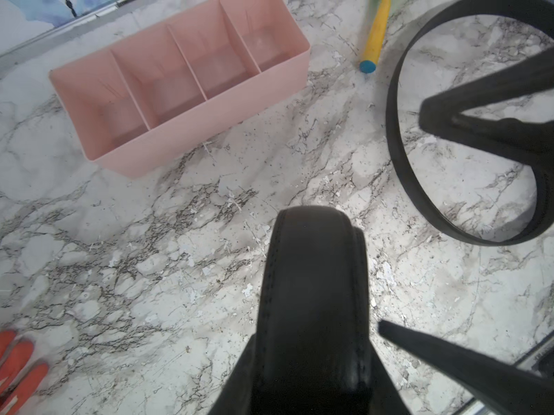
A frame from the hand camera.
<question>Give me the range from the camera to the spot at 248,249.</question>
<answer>328mm.</answer>
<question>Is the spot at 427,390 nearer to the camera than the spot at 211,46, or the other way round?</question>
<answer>The spot at 427,390.</answer>
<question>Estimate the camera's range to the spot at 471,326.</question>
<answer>300mm.</answer>
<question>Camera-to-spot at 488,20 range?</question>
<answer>371mm.</answer>
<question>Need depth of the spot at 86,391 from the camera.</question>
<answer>309mm.</answer>
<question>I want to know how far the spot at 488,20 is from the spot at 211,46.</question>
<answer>467mm.</answer>
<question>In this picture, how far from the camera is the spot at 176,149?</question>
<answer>336mm.</answer>
